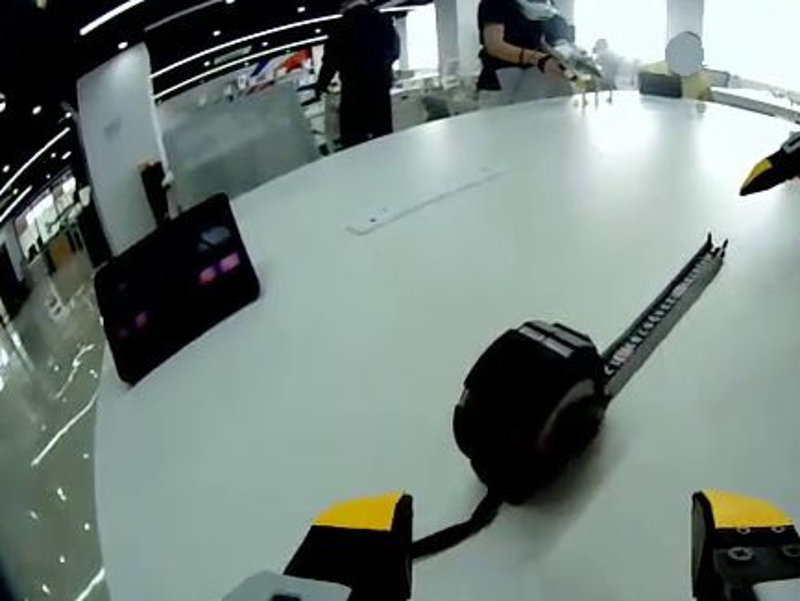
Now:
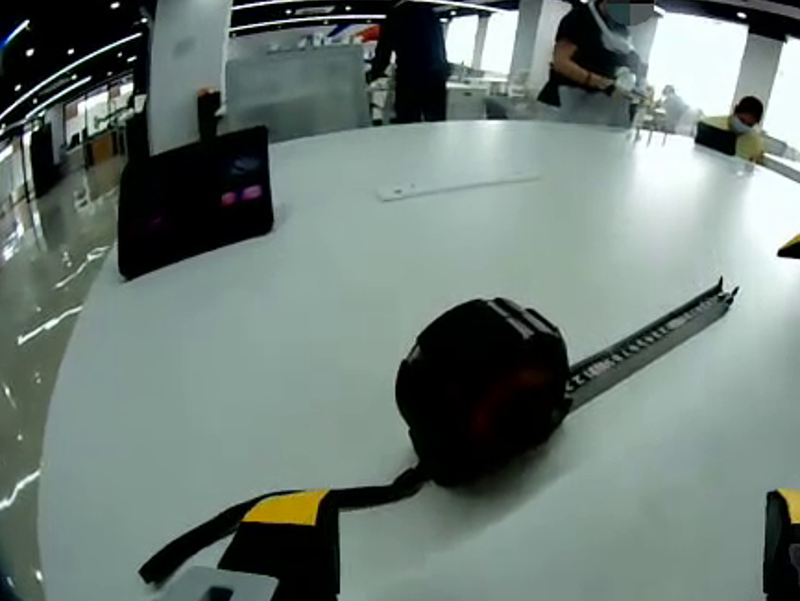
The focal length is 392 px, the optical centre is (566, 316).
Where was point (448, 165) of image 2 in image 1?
[413, 180]
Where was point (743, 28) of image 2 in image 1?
out of view
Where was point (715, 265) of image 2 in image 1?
[695, 219]
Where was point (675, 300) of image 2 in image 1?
[672, 268]
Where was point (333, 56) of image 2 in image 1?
[265, 95]
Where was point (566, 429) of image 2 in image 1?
[609, 421]
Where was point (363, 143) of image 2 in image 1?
[320, 178]
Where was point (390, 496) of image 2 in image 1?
[471, 530]
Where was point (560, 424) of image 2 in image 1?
[603, 418]
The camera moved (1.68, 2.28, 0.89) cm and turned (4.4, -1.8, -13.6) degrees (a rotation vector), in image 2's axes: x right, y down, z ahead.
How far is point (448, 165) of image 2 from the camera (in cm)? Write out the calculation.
In image 1: (413, 180)
Lens distortion: too large to triangulate
Estimated depth: about 65.4 cm
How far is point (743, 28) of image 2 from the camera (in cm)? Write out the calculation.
In image 1: out of view, so can't triangulate
Estimated depth: about 392.1 cm
